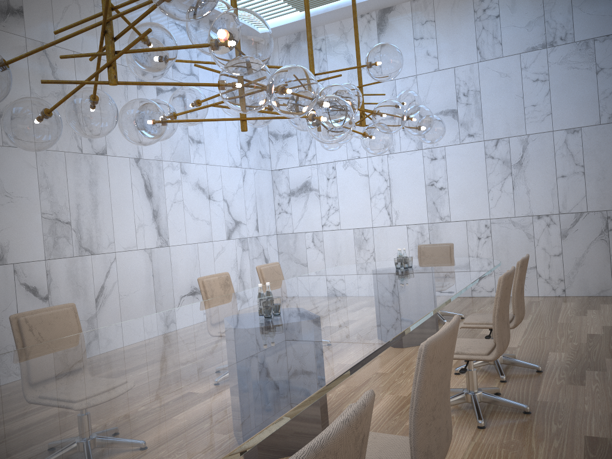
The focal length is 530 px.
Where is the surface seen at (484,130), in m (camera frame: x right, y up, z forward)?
(2.85, 1.57, 8.43)

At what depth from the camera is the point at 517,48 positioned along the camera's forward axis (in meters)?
8.15

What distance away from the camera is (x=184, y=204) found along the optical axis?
26.4ft

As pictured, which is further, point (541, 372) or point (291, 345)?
point (541, 372)

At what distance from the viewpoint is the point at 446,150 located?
28.7 ft

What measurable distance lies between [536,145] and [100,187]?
20.7ft

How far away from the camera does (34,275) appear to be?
5.83m

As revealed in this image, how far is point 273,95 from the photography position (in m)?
2.82

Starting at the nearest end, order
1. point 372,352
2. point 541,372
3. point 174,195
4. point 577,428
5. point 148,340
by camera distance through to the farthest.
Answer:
point 372,352, point 148,340, point 577,428, point 541,372, point 174,195

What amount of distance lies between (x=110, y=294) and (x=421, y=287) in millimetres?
4210

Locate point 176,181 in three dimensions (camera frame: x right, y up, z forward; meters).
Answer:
(-1.94, 0.71, 7.93)

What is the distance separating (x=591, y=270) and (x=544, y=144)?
1994mm

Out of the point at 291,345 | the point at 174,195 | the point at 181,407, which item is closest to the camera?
the point at 181,407

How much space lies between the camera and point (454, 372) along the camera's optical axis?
469cm

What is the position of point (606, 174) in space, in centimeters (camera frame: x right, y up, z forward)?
(435, 79, 767)

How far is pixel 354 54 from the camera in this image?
9417mm

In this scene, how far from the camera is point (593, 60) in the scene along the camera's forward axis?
7677mm

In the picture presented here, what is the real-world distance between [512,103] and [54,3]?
21.4 feet

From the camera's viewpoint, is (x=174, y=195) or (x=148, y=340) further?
(x=174, y=195)

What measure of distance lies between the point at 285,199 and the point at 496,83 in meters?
4.24

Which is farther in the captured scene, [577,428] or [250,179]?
[250,179]

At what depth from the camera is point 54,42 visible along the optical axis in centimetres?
242

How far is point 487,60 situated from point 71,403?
26.6ft
